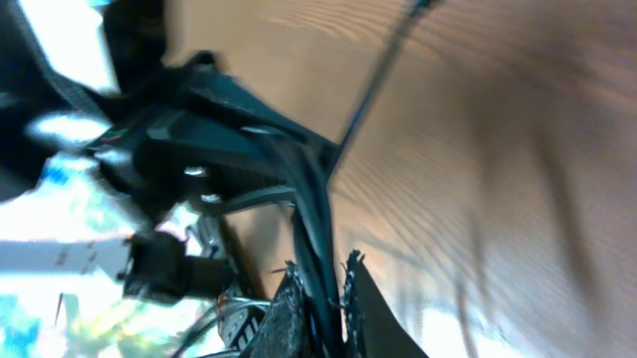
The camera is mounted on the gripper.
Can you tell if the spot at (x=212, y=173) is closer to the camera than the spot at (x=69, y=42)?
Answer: No
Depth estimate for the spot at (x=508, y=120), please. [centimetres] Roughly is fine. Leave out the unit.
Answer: 28
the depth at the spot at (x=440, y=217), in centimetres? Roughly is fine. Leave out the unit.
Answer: 30
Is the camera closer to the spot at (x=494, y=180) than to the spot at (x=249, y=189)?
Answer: No
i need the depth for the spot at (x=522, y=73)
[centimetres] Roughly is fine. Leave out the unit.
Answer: 28
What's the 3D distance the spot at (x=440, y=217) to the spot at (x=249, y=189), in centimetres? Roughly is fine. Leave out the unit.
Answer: 20
